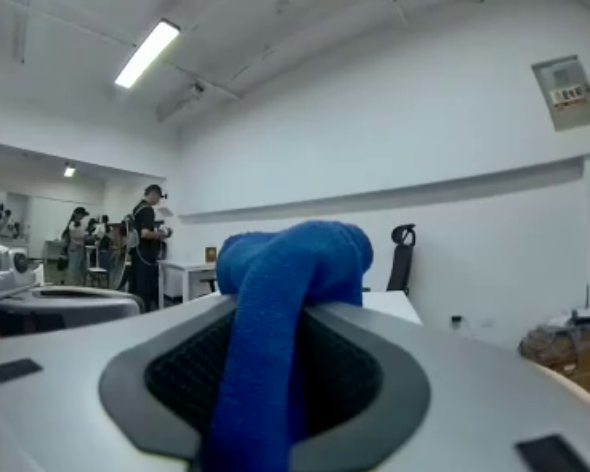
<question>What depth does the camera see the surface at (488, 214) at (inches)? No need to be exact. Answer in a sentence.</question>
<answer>From where the picture was taken, the surface at (488, 214) is about 64 in away.</answer>
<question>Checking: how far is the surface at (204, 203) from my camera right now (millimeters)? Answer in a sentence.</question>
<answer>From where the picture was taken, the surface at (204, 203) is about 3481 mm away.</answer>
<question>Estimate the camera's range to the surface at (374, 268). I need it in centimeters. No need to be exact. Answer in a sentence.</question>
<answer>Measured from the camera, the surface at (374, 268) is 217 cm away.</answer>
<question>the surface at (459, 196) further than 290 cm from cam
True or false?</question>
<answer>False</answer>
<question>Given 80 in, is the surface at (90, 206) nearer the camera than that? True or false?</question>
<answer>False</answer>
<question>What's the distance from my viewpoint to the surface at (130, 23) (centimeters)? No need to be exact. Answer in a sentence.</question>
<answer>The depth of the surface at (130, 23) is 161 cm.</answer>
